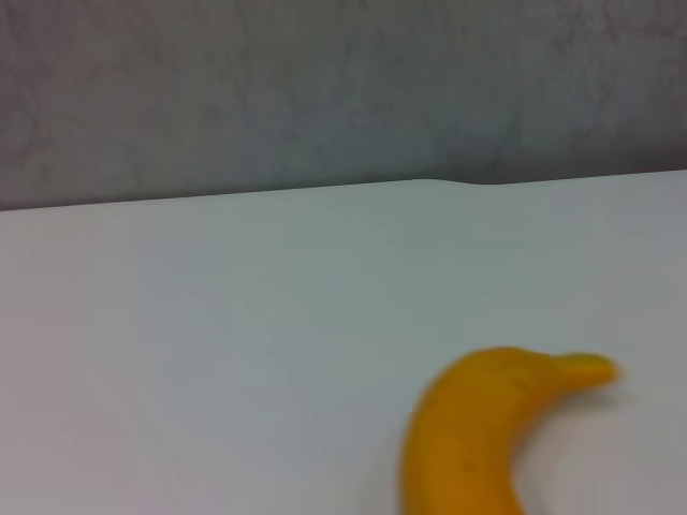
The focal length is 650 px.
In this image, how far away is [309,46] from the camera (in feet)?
1.509

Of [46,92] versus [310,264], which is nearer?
[310,264]

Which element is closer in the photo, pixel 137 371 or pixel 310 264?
pixel 137 371

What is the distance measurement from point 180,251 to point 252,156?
0.357ft

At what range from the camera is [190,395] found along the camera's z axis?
0.300 m

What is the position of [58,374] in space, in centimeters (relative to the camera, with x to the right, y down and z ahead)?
(-13.5, 5.6, 32.0)

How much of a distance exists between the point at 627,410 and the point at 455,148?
10.99 inches

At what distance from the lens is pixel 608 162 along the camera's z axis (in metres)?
0.517

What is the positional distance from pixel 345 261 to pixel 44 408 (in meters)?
0.184

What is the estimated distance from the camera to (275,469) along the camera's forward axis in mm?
256

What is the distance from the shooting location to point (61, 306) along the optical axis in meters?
0.378

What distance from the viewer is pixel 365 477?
24.9 centimetres

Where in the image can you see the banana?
(472, 430)

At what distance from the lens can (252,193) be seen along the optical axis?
511 mm

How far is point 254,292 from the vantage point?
376mm

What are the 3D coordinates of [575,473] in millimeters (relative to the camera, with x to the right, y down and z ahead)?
(88, 79, 244)

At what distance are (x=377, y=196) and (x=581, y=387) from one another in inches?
9.77

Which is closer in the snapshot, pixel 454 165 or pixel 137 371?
pixel 137 371
